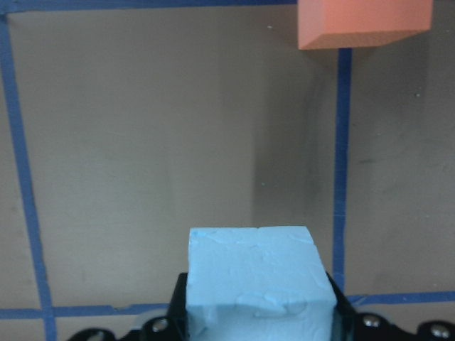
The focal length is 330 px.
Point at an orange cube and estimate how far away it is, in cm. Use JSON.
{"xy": [362, 21], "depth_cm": 17.2}
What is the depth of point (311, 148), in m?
0.246
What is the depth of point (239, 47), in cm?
23.1
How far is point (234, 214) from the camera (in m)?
0.255
